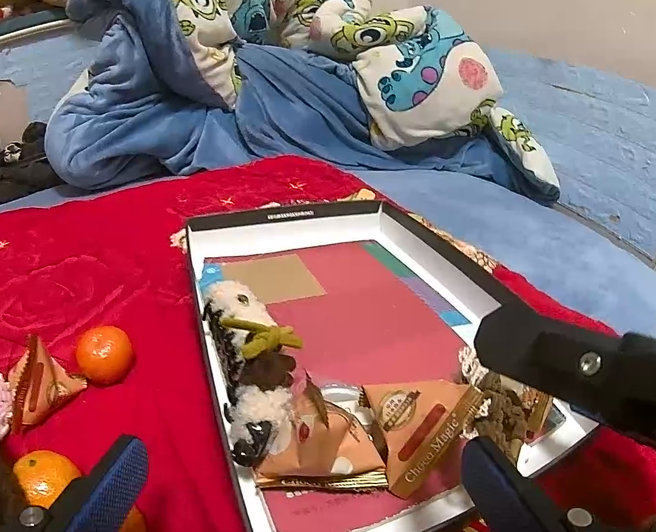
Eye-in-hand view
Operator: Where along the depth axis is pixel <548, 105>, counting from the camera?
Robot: Pixel <548, 105> sits about 80.4 cm away.
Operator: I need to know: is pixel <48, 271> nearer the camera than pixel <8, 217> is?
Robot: Yes.
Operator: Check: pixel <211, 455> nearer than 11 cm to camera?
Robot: No.
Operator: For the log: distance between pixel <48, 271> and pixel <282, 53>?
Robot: Somewhere around 70.9 cm.
